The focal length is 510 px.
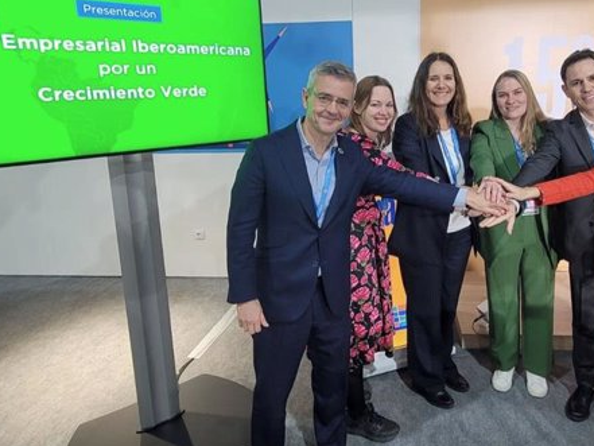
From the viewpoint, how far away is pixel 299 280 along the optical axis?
6.16 feet

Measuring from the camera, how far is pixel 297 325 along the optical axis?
193 cm

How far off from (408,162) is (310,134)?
2.42 ft

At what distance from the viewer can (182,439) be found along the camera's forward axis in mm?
2533

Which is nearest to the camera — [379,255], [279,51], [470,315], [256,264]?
[256,264]

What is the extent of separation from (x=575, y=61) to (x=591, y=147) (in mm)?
387

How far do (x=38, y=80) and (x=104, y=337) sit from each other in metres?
2.39

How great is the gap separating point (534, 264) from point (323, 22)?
2670 millimetres

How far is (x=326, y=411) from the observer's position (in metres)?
2.12

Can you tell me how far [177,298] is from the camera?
4516mm

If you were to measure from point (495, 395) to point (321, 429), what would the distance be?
109 centimetres

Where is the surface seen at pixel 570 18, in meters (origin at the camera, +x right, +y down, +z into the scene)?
(2.12, -1.59, 3.72)

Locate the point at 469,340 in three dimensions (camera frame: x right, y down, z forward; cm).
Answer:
(112, 76, 323)

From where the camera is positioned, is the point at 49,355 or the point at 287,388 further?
the point at 49,355

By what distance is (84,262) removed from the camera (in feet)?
17.0

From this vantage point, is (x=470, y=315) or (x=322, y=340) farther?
(x=470, y=315)

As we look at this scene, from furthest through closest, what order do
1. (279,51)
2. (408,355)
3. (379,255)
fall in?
(279,51)
(408,355)
(379,255)

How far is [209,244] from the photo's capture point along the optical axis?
4.85m

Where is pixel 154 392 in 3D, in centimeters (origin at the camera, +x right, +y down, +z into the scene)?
(-68, 82, 260)

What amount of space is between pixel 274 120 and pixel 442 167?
228 cm

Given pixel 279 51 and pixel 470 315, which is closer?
pixel 470 315

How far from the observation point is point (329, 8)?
4.10 meters

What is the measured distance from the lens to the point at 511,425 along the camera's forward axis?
2.41 m
